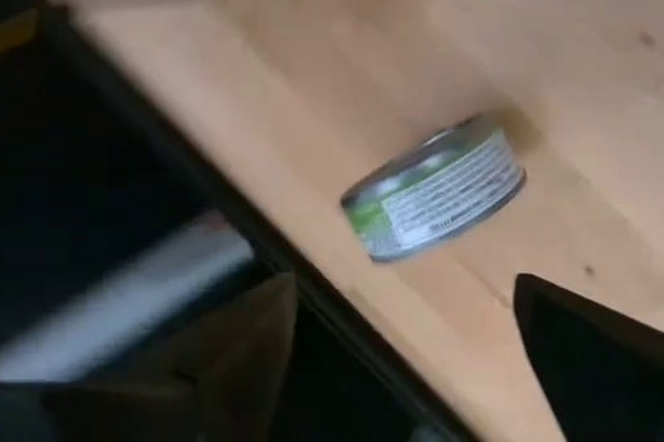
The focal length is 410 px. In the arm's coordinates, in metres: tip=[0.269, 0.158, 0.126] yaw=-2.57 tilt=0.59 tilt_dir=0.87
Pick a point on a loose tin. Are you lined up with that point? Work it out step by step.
Loose tin: pixel (436, 186)
Where the gripper would land: (508, 179)
Offset right in the image ≈ -0.024 m
Offset up in the image ≈ -0.002 m
Image right, in the arm's axes = (cos(yaw), sin(yaw)) = (cos(-2.57), sin(-2.57)) = (-0.841, -0.541)
Image up, in the arm's axes = (-sin(yaw), cos(yaw)) = (0.541, -0.841)
Move = offset right × image right + offset up × image up = -0.024 × (-0.841, -0.541) + (-0.002) × (0.541, -0.841) = (0.019, 0.015) m
Target = tip + move = (0.269, 0.158) + (0.019, 0.015) = (0.288, 0.173) m
Length of the move = √(0.019² + 0.015²) = 0.024 m
Lined up (within 0.02 m)? 0.024 ≥ 0.02, so no
